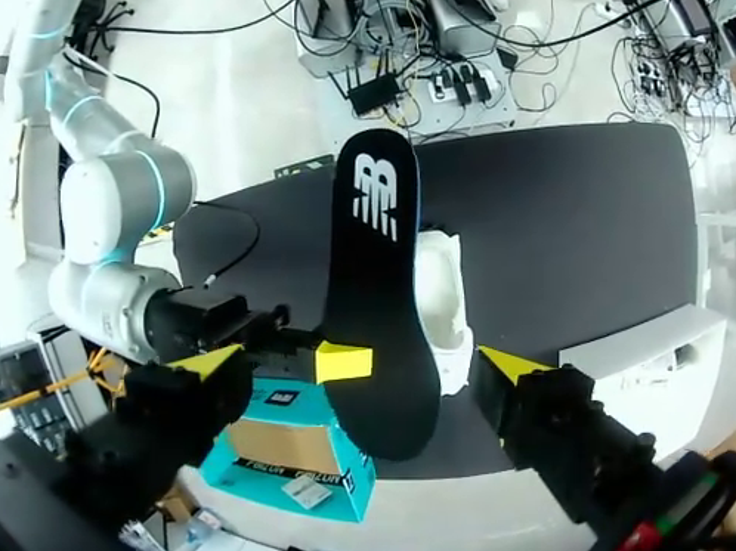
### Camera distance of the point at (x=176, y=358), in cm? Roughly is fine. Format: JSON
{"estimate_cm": 21}

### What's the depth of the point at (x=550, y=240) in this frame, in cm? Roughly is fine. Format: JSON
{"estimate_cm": 47}

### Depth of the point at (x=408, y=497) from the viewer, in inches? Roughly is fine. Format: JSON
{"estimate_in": 61}

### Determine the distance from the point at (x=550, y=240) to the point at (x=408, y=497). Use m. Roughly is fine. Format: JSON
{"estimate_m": 1.79}

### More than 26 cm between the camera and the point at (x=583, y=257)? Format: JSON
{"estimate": true}

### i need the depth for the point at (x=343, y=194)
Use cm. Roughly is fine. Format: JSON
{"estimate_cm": 21}

